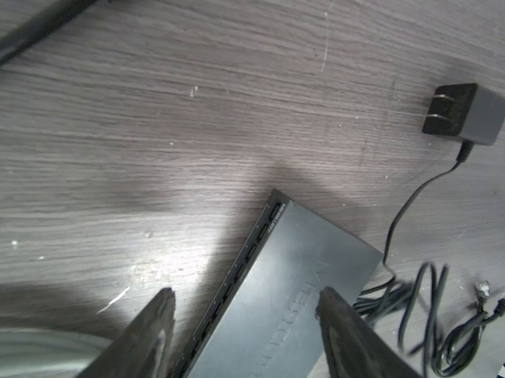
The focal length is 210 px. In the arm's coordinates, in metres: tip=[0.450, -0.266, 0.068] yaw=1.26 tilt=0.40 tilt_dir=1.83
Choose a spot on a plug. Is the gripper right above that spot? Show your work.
Plug: at (467, 109)
Spot straight below the gripper: (216, 244)
Error right in the picture ~ 0.175 m
Error up in the picture ~ 0.081 m
Picture right, in the arm's axes = (cos(yaw), sin(yaw)) = (cos(1.26), sin(1.26)) = (0.306, 0.952)
Picture up, in the arm's axes = (-sin(yaw), cos(yaw)) = (-0.952, 0.306)
Move = error right * picture right + error up * picture up = 0.175 * (0.306, 0.952) + 0.081 * (-0.952, 0.306) = (-0.024, 0.191) m
Target = tip + move = (0.450, -0.266) + (-0.024, 0.191) = (0.426, -0.075) m
Distance to move = sqrt((-0.024)**2 + 0.191**2) = 0.193 m
Lined up (within 0.02 m)? 0.193 >= 0.02, so no
